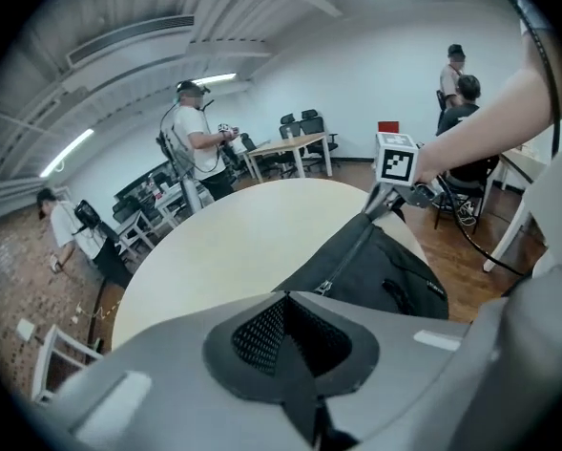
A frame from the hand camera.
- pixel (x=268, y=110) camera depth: 3.14 m
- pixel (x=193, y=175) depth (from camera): 1.07 m
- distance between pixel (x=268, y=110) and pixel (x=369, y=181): 3.14 m
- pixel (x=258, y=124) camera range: 3.68 m
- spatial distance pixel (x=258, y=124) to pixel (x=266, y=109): 0.61 m
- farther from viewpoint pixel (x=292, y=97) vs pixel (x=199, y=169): pixel (x=292, y=97)
